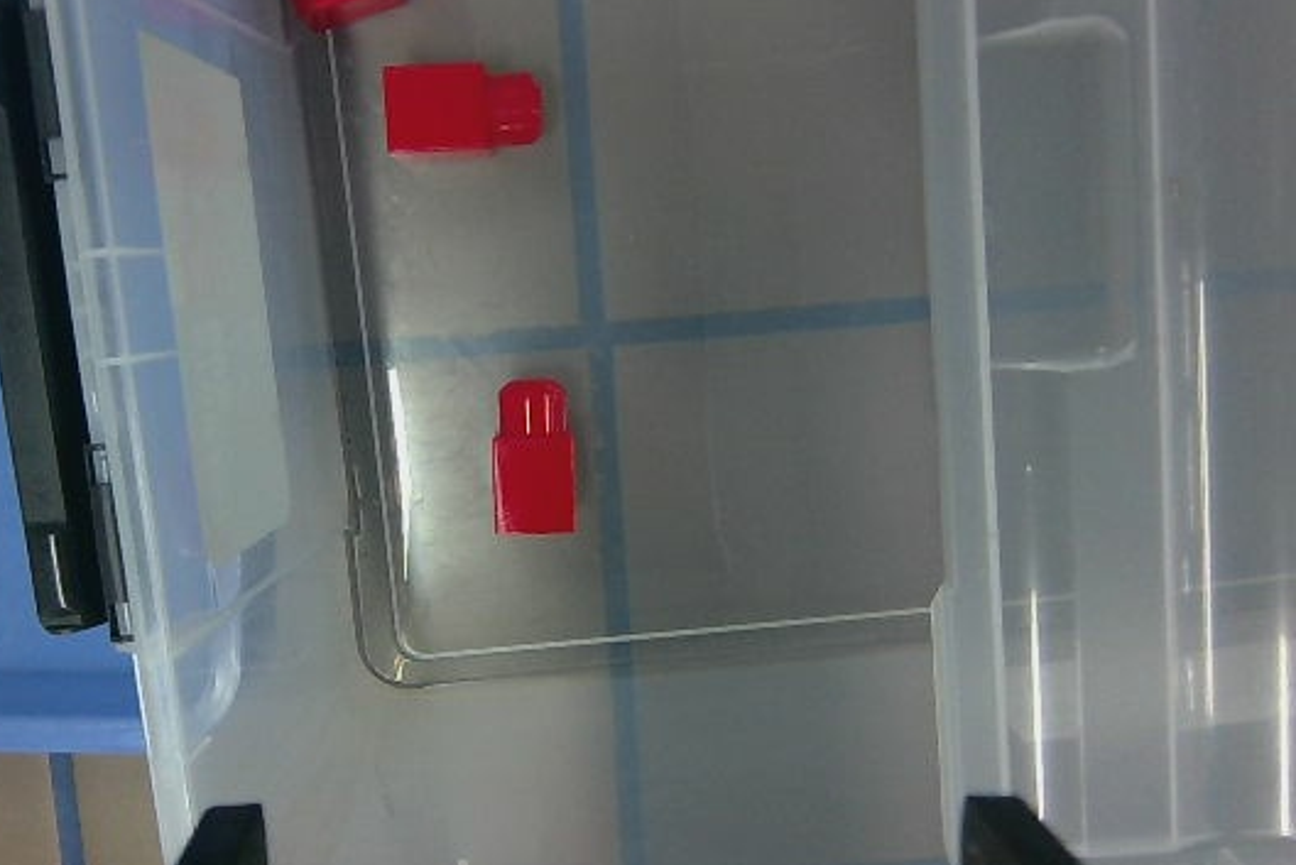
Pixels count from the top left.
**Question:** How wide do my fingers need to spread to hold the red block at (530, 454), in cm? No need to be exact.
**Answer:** I'd say 3 centimetres.

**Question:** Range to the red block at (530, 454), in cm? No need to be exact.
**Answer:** It's roughly 43 centimetres from the lens.

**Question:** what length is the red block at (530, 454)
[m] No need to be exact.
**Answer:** Around 0.06 metres long.

